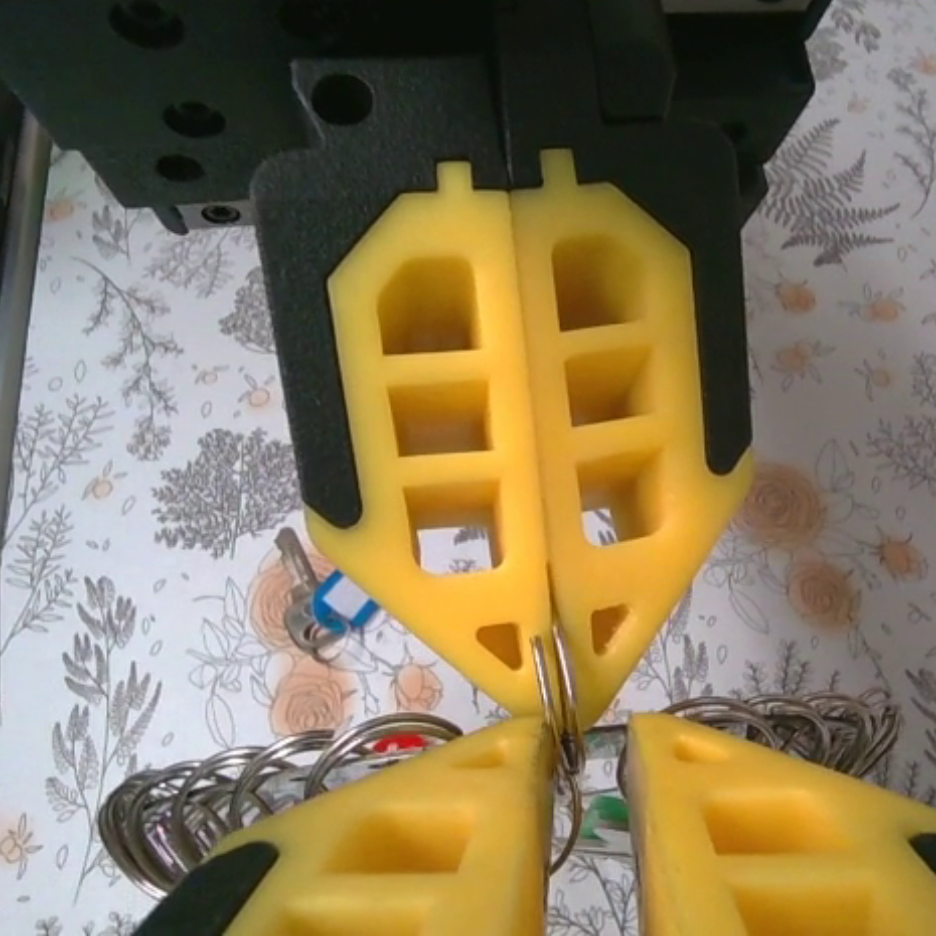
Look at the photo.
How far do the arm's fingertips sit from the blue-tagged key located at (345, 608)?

Approx. 22.5 centimeters.

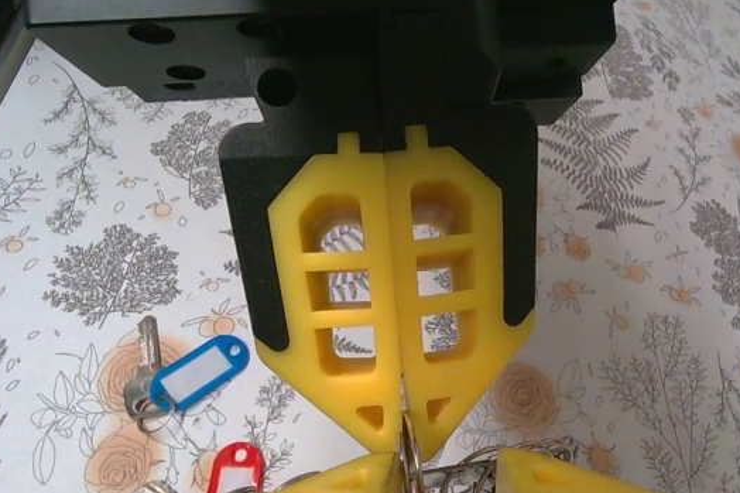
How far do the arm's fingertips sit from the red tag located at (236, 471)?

Approx. 19.6 centimeters.

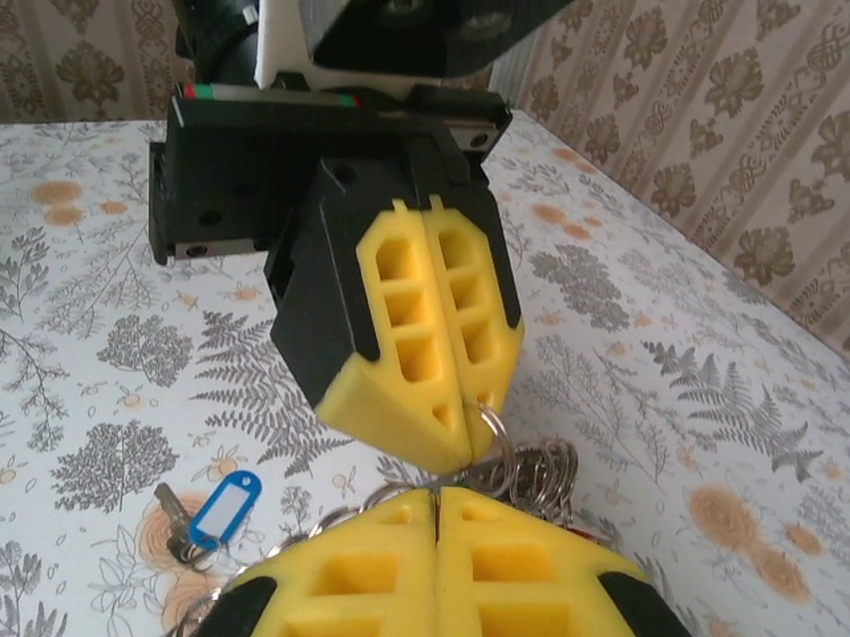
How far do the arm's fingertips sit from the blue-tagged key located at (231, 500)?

Approx. 23.8 centimeters.

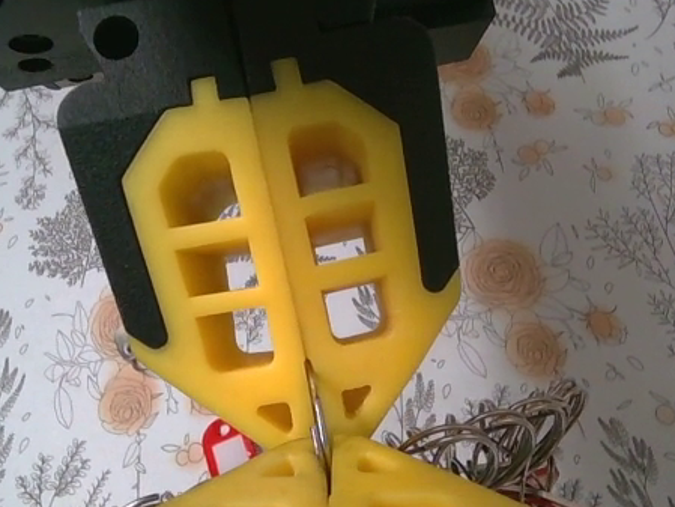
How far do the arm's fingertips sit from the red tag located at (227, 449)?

Approx. 19.2 centimeters.

